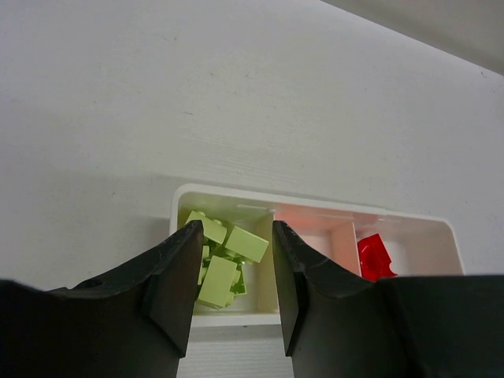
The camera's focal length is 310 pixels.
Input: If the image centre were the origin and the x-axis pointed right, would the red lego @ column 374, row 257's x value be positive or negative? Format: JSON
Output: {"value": "positive"}
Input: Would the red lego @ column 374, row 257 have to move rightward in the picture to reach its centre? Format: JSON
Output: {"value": "no"}
